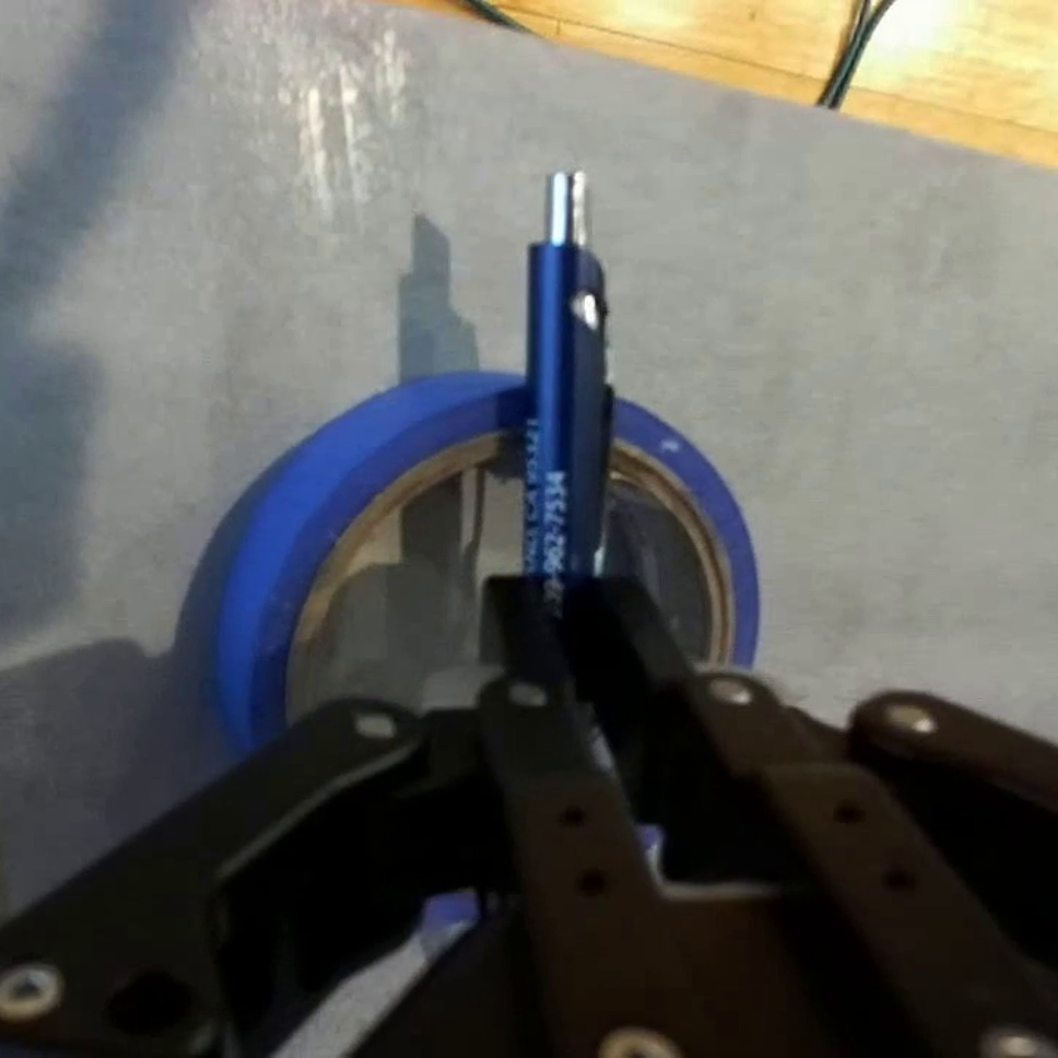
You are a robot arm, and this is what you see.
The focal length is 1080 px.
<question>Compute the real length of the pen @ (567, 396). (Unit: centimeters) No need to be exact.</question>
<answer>About 6 centimeters.</answer>
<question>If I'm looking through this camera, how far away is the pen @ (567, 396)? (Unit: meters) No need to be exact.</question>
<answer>About 0.16 meters.</answer>
